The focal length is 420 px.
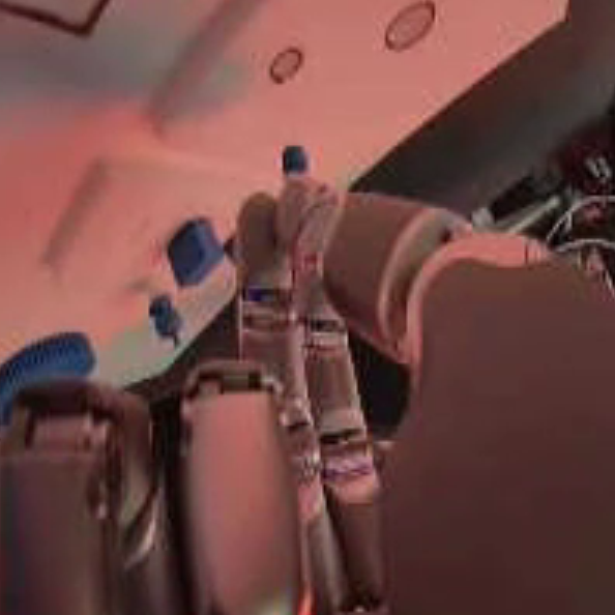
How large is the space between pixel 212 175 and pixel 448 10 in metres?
0.112

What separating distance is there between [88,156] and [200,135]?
4.0 centimetres

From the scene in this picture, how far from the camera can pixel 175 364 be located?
1.315 ft

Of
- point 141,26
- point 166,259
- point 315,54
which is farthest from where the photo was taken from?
point 166,259

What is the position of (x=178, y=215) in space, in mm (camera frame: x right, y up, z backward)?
(-58, 32, -185)

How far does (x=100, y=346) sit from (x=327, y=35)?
0.669 ft

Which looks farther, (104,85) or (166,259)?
(166,259)

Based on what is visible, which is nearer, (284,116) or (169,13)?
(169,13)

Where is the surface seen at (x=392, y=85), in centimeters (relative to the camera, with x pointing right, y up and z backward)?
(3.7, 8.4, -18.6)

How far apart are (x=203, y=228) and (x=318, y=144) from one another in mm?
62

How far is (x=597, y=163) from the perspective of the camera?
53.2 cm

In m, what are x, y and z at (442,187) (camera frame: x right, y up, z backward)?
(0.132, 0.098, -0.401)

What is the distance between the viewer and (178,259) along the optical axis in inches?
7.61

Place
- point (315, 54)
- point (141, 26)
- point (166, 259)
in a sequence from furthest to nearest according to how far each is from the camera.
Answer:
point (166, 259), point (315, 54), point (141, 26)

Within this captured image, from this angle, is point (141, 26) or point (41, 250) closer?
point (141, 26)

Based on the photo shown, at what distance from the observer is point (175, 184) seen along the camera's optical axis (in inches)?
6.54

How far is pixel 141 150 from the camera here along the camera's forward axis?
0.461ft

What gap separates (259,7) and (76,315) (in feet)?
0.503

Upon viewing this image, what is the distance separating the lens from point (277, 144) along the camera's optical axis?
181 mm

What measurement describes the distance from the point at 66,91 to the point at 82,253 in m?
0.073

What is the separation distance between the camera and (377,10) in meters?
0.135

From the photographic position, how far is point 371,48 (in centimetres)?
15.3

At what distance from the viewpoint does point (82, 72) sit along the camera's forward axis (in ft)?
0.335
